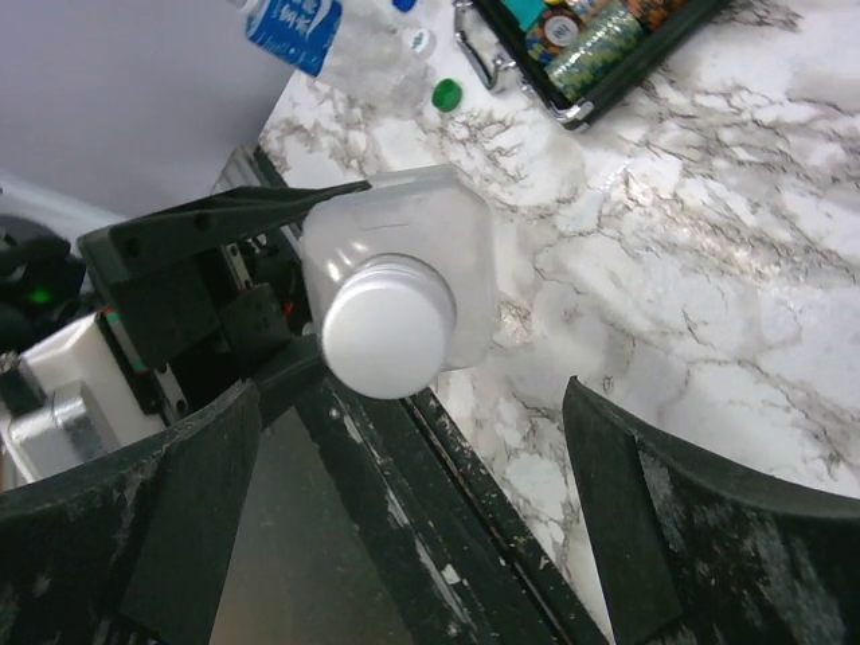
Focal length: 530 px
hey, could you tell me where the bottle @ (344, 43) is compared to the gripper's fingertips? i'd like x, y, z in m, with the camera's axes being x right, y down, z forward.
-0.075, -0.277, 0.330
